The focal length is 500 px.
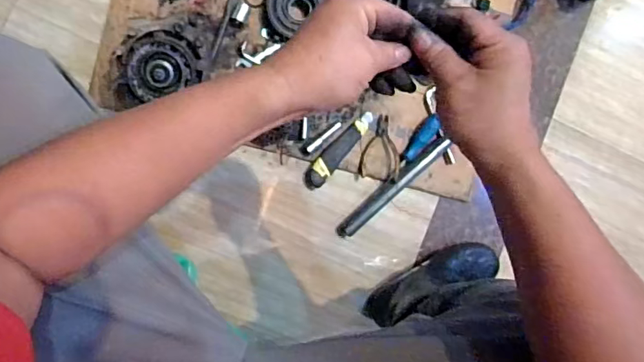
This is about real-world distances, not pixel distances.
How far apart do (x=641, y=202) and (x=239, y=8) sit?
885mm

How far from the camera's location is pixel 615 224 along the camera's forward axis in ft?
3.496

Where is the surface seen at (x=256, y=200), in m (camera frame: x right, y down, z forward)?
(-0.117, 0.034, 0.876)

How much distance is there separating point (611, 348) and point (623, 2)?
36.02 inches

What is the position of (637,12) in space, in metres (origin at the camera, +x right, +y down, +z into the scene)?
(0.629, -0.338, 1.056)

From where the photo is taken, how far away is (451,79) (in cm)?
37.4

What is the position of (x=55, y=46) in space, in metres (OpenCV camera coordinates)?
(-0.442, -0.223, 0.793)

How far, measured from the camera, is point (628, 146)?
1063mm

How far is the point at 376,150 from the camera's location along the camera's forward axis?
2.975ft

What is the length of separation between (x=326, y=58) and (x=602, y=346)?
275mm

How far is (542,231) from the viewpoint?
382 mm

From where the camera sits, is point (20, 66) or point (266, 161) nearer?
point (20, 66)

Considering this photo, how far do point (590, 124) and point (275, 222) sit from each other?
2.174 ft

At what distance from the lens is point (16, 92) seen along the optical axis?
0.352 metres

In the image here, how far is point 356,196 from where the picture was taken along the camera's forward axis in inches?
35.65

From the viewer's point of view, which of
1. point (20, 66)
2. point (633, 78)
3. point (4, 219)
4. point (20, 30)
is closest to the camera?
point (4, 219)

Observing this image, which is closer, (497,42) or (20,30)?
(497,42)

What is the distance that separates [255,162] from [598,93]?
703 mm

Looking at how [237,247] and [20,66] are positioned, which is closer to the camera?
[20,66]

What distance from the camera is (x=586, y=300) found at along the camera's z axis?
0.375 metres

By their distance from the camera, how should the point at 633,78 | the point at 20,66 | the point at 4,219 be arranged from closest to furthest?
the point at 4,219 → the point at 20,66 → the point at 633,78

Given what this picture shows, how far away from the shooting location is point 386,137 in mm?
910

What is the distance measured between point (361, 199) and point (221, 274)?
0.920ft
